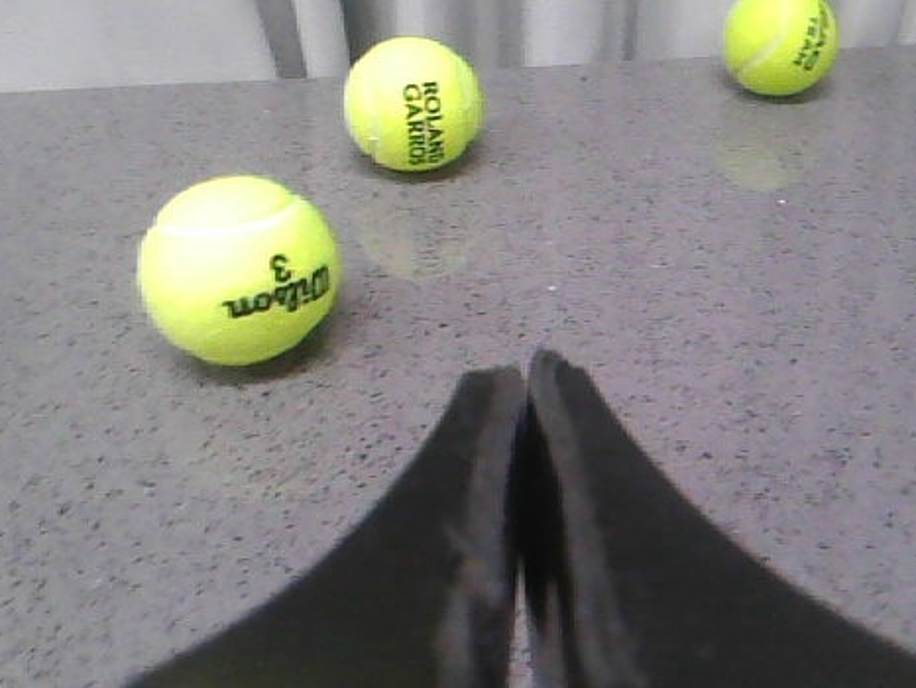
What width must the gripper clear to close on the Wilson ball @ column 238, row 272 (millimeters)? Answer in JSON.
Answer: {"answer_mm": 66}
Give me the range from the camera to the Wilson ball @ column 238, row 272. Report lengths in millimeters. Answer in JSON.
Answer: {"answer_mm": 317}
